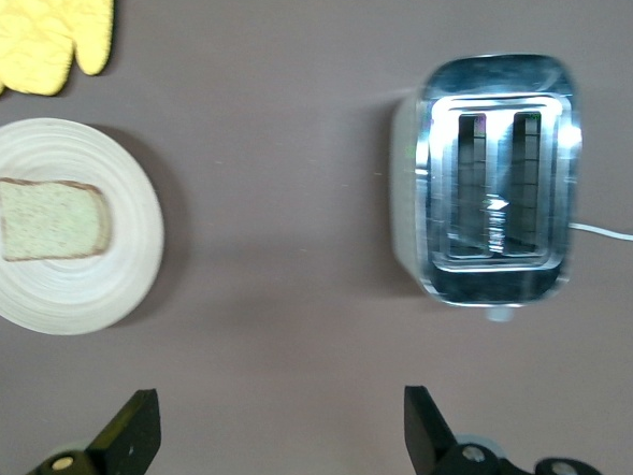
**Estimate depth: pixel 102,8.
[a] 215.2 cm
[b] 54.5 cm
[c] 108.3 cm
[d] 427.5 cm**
b

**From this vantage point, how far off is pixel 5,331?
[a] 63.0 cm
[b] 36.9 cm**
a

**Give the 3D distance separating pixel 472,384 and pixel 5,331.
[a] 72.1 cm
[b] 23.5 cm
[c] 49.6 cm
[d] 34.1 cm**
a

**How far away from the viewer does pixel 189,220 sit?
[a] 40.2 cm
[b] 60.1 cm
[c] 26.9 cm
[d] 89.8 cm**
b

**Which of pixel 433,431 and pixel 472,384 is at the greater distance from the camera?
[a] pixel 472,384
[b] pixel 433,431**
a

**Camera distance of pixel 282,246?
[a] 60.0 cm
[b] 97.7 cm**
a

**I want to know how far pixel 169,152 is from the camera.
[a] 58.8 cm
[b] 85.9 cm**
a

